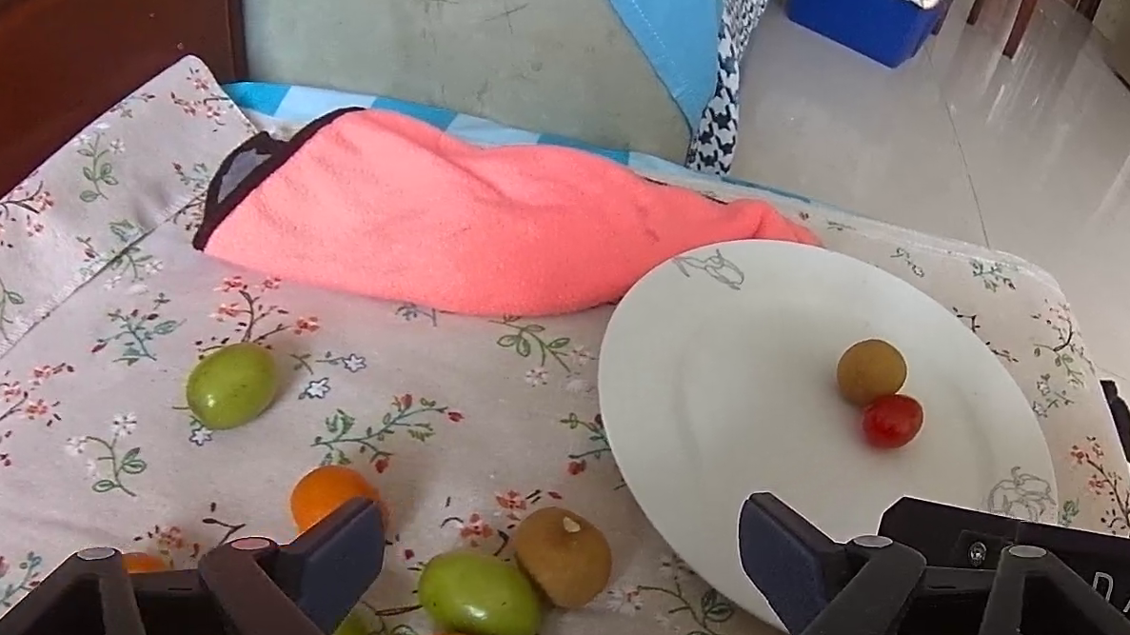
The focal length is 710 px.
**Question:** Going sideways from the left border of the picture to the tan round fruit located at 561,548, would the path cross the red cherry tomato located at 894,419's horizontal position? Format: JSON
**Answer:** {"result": "no"}

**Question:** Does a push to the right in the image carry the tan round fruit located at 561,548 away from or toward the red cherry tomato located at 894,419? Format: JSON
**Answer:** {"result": "toward"}

